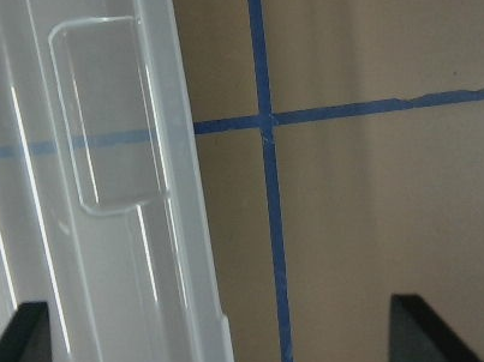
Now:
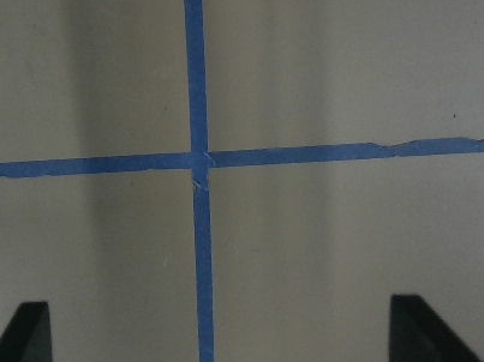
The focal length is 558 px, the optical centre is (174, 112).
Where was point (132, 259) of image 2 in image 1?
[219, 202]
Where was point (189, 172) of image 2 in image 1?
[258, 130]
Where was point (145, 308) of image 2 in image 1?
[231, 243]
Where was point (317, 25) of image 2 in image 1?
[346, 12]
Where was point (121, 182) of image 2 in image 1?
[208, 141]
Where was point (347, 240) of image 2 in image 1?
[383, 177]
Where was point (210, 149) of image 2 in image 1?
[273, 111]
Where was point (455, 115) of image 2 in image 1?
[455, 73]
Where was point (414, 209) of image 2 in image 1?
[433, 148]
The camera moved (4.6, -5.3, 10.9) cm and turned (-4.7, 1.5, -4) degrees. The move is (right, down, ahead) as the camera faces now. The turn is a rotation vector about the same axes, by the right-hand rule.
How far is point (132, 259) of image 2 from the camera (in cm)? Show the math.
In image 1: (219, 202)
Lens distortion: small
Corrected for the turn = (219, 202) rotated by (4.7, -1.5, 4) degrees = (199, 158)
Shift in y = 158 - 259 = -101 px
Pixels from centre = 158 - 112 = 46 px
Depth = (focal length · move down - pixels from centre · move ahead) / shift = (558 · (-5.3) - 46 · 10.9) / (-101) = (-2957.4 - 501.4) / (-101) = -3458.8 / (-101) = 34.2 cm
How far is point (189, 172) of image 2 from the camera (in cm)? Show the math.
In image 1: (258, 130)
Lens distortion: small
Corrected for the turn = (258, 130) rotated by (4.7, -1.5, 4) degrees = (243, 90)
Shift in y = 90 - 172 = -82 px
Pixels from centre = 90 - 112 = -22 px
Depth = (focal length · move down - pixels from centre · move ahead) / shift = (558 · (-5.3) - (-22) · 10.9) / (-82) = (-2957.4 - (-239.8)) / (-82) = -2717.6 / (-82) = 33.1 cm
